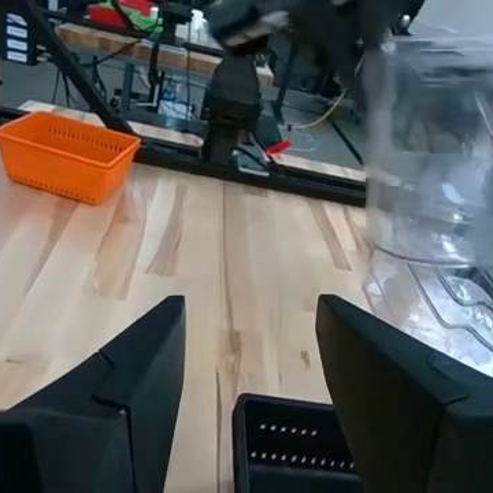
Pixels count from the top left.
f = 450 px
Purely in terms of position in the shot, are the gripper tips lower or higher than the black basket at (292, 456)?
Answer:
Higher
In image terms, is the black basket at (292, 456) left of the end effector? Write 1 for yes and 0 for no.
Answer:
0
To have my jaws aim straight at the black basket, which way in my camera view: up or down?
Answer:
Down
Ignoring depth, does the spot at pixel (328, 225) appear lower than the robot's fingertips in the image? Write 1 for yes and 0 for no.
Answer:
0
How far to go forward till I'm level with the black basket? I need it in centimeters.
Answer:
Roughly 12.9 centimeters
